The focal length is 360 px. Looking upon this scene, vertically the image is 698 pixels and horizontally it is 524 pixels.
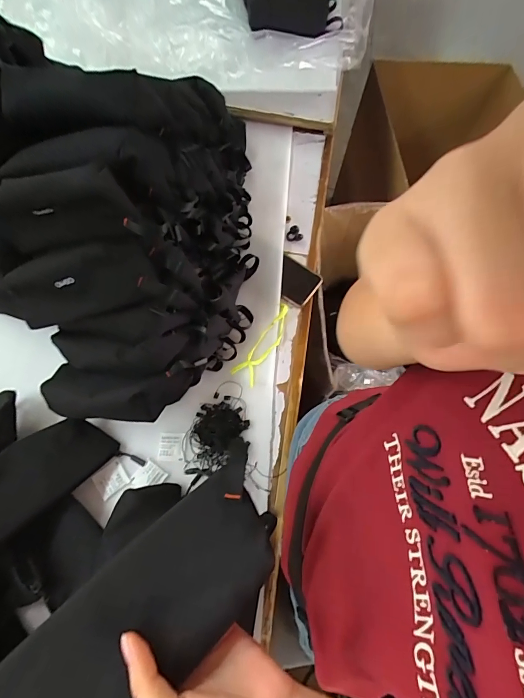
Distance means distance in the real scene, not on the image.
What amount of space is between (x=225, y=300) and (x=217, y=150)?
20.8cm

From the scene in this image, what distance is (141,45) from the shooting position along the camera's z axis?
0.710m

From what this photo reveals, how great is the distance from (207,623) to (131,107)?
0.475 meters

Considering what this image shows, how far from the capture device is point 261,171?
701 millimetres

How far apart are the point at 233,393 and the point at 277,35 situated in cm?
70.3

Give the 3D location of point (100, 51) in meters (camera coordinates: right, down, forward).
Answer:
(-0.326, -0.601, 0.721)

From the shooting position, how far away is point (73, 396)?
0.449 meters

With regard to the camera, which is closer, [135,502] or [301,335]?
[135,502]

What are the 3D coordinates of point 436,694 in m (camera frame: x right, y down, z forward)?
(0.093, 0.184, 0.190)

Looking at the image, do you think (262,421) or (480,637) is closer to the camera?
(480,637)

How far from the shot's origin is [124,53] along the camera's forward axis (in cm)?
73.7

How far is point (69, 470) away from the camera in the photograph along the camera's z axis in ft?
1.549

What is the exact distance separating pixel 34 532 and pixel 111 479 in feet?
0.348

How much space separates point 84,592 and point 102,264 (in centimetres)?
31.9

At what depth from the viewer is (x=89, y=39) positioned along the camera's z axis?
2.302 ft

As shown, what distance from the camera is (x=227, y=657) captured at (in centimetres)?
25.0

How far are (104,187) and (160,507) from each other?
38.4 cm

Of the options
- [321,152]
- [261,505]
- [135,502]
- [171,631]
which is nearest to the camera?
[171,631]

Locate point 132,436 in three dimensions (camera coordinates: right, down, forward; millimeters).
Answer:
(-194, 131, 535)

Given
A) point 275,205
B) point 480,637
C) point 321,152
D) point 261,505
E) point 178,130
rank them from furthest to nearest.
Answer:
point 321,152, point 275,205, point 261,505, point 178,130, point 480,637

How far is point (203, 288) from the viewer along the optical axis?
20.59 inches

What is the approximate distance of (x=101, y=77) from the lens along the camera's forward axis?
0.366m
